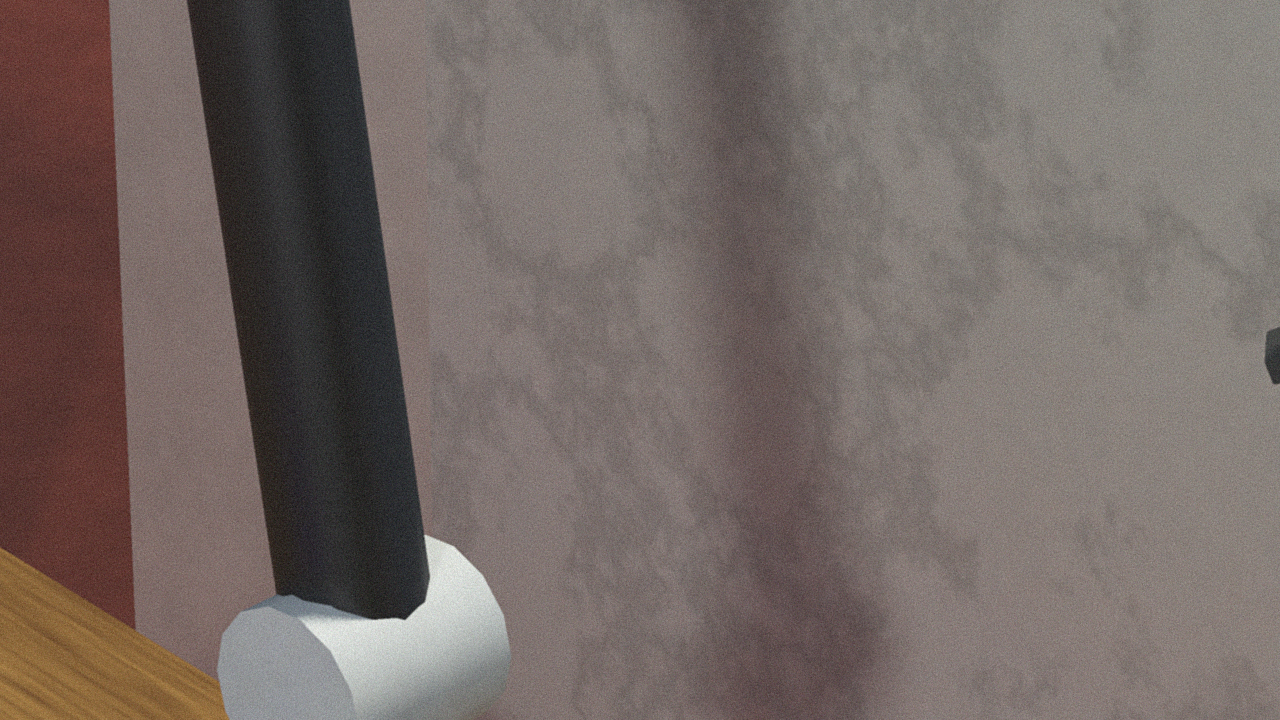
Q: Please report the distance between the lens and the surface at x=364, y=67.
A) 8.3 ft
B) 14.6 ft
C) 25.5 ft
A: A) 8.3 ft
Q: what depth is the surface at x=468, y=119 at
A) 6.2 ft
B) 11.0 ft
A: A) 6.2 ft
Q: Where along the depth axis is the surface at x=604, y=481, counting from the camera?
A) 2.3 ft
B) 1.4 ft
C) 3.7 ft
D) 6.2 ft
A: D) 6.2 ft
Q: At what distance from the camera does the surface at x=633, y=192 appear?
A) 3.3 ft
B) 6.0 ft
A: B) 6.0 ft
